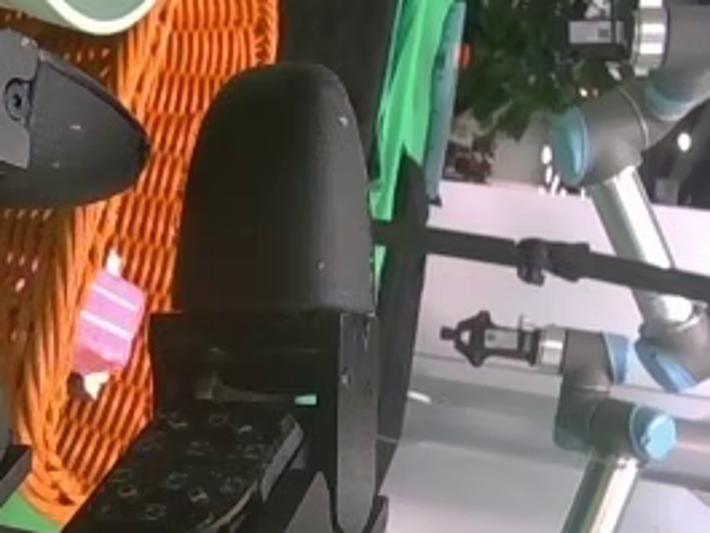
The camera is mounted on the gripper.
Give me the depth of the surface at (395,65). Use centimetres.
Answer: 112.0 cm
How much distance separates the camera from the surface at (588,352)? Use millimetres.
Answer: 1618 mm
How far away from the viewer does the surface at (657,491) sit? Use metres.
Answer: 1.835 m
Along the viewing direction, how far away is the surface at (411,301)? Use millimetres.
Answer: 1446 mm
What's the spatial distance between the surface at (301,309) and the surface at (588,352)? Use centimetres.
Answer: 152.8 cm
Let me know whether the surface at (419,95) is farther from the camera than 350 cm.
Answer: No
